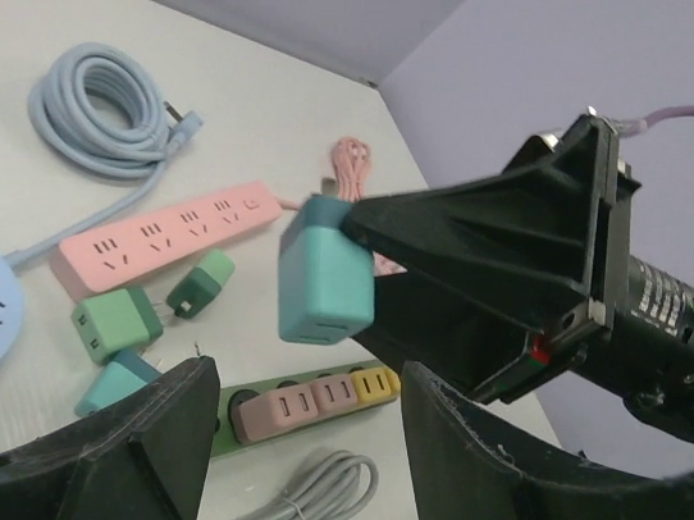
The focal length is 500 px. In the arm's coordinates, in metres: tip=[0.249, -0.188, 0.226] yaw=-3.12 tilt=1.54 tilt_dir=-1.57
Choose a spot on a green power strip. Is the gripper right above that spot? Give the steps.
Green power strip: pixel (224, 442)
Spot straight below the gripper: (66, 512)
Gap right in the picture: about 0.079 m
Gap up in the picture: about 0.055 m
Picture right, in the arm's axes = (cos(yaw), sin(yaw)) = (cos(-3.12), sin(-3.12)) = (-1.000, -0.022)
Picture up, in the arm's axes = (-sin(yaw), cos(yaw)) = (0.022, -1.000)
Move = gap right * picture right + gap up * picture up = 0.079 * (-1.000, -0.022) + 0.055 * (0.022, -1.000) = (-0.078, -0.057) m
New position = tip + move = (0.249, -0.188) + (-0.078, -0.057) = (0.171, -0.245) m
Distance to move = sqrt((-0.078)^2 + (-0.057)^2) = 0.097 m
Lined up (within 0.02 m)? 0.097 >= 0.02, so no
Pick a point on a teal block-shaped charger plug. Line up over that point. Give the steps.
Teal block-shaped charger plug: pixel (324, 269)
Spot straight below the gripper: (66, 512)
Gap right in the picture: about 0.001 m
Gap up in the picture: about 0.034 m
Picture right, in the arm's axes = (cos(yaw), sin(yaw)) = (cos(-3.12), sin(-3.12)) = (-1.000, -0.022)
Picture up, in the arm's axes = (-sin(yaw), cos(yaw)) = (0.022, -1.000)
Move = gap right * picture right + gap up * picture up = 0.001 * (-1.000, -0.022) + 0.034 * (0.022, -1.000) = (0.000, -0.034) m
New position = tip + move = (0.249, -0.188) + (0.000, -0.034) = (0.249, -0.222) m
Distance to move = sqrt(0.000^2 + (-0.034)^2) = 0.034 m
Lined up already (within 0.02 m)? 0.034 >= 0.02, so no
